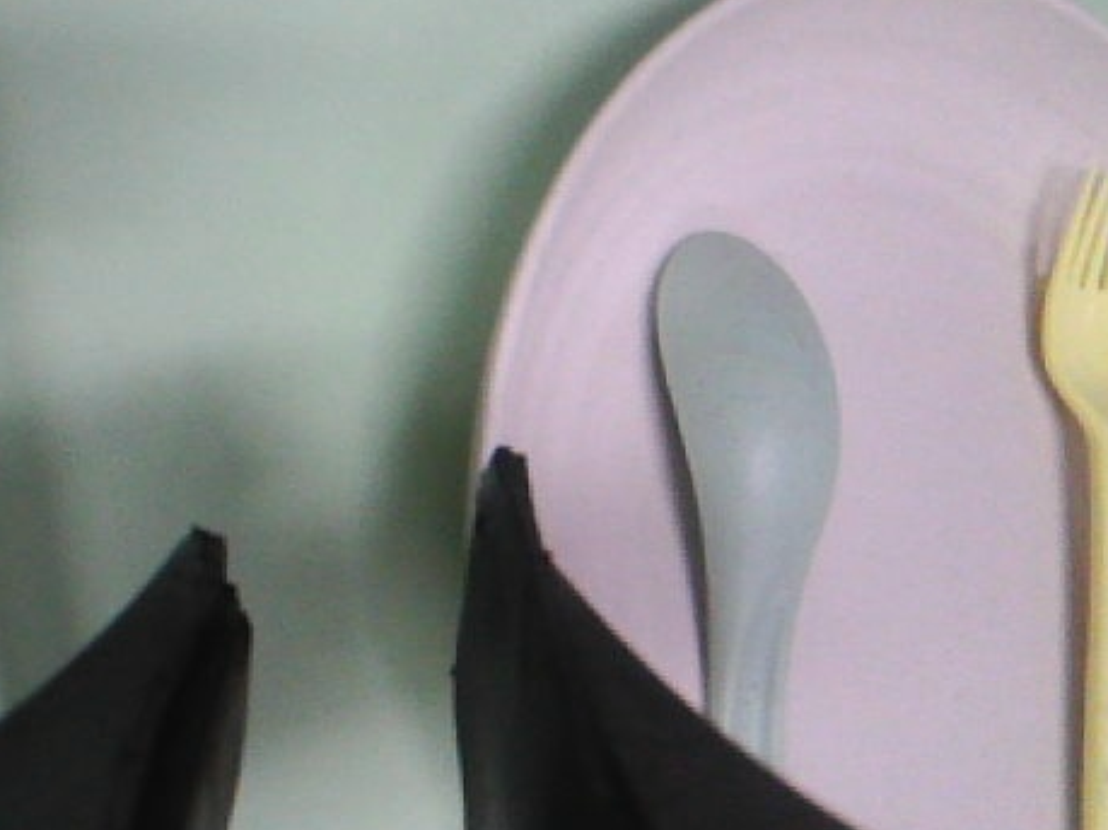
Compute the norm of the vector from the plate at (887, 119) to the green tray at (230, 102). (Unit: meters)
0.146
Compute the depth of the grey-green spoon in camera coordinates. (Unit: meters)
0.212
I'd like the distance from the camera to the green tray. (Unit: meters)
0.193
Estimate the actual length of the grey-green spoon. (Unit: meters)
0.082
